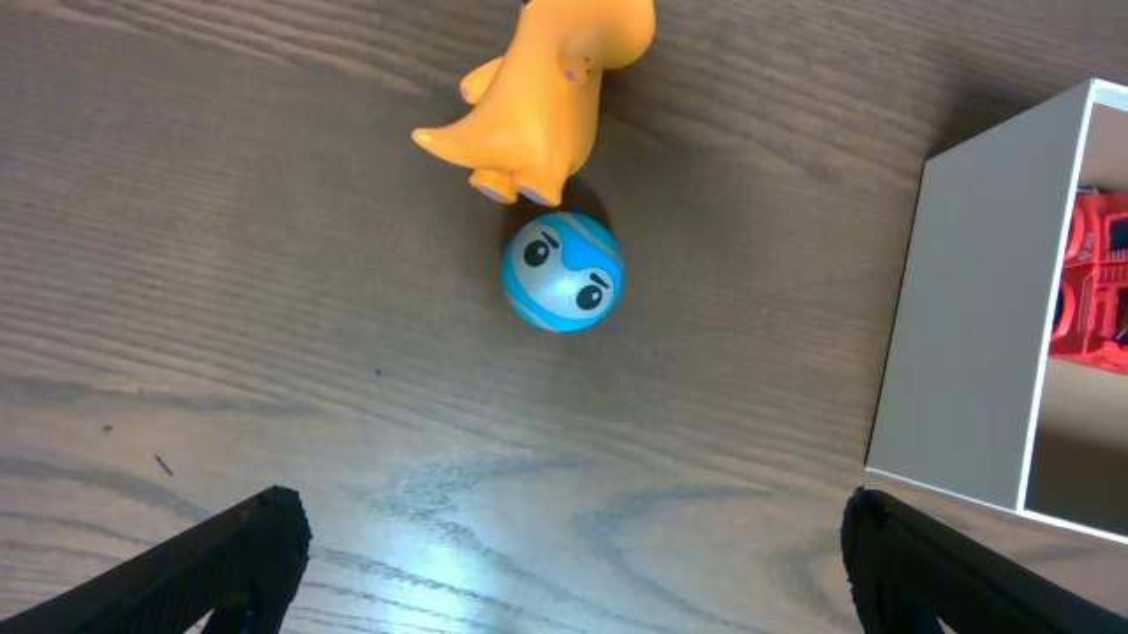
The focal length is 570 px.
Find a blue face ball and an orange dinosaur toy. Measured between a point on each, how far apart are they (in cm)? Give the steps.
Blue face ball: at (561, 266), depth ≈ 25.4 cm
Orange dinosaur toy: at (522, 140), depth ≈ 26.0 cm
Difference in the image plane ≈ 6.1 cm
Depth difference = 26.0 - 25.4 = 0.6 cm
Distance = √(difference in the image plane² + depth difference²) = √(6.1² + 0.6²) = 6.1 cm
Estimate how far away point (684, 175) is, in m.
0.325
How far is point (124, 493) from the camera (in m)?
0.289
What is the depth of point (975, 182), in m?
0.289
